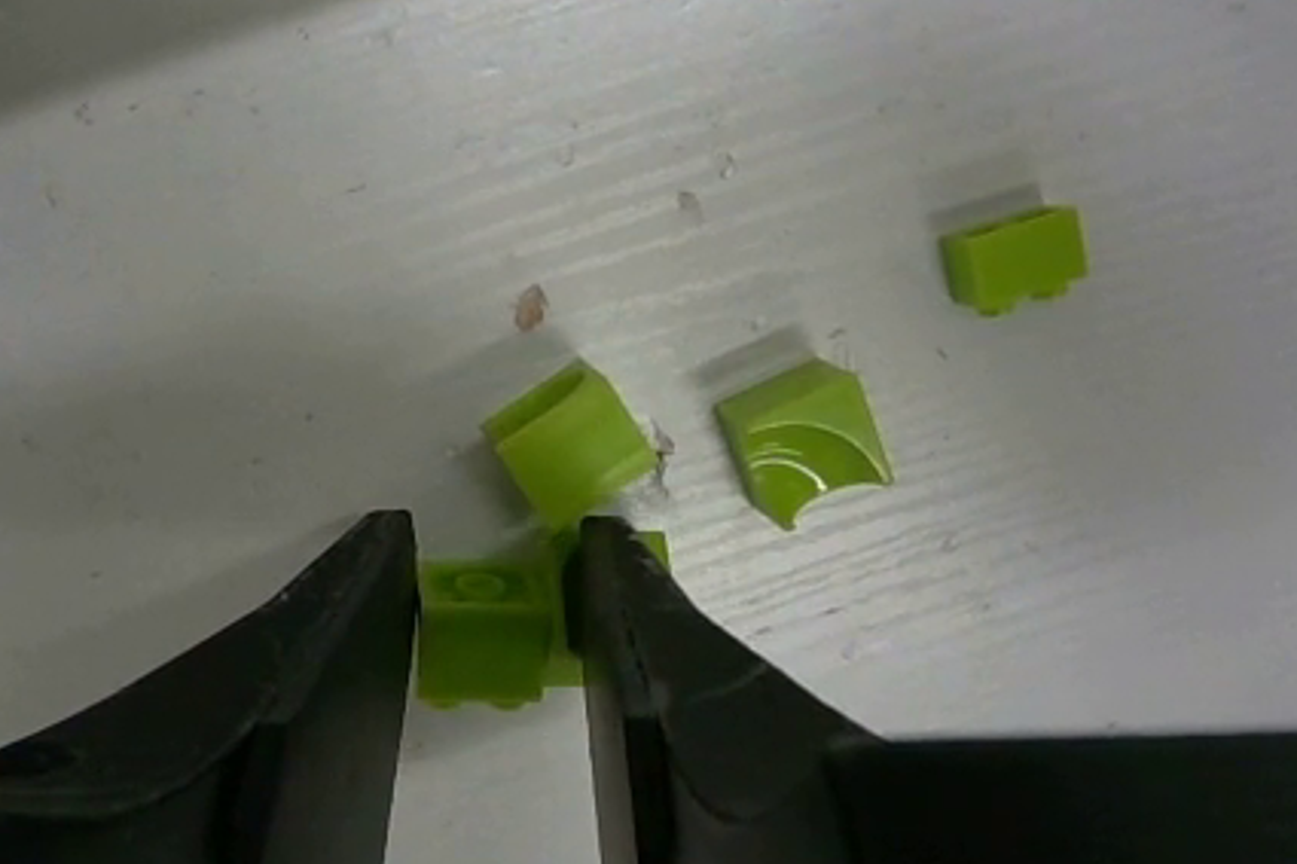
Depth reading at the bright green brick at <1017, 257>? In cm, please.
15.6 centimeters
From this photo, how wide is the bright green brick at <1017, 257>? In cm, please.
1.1 centimeters
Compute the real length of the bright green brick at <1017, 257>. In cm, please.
1.8 centimeters
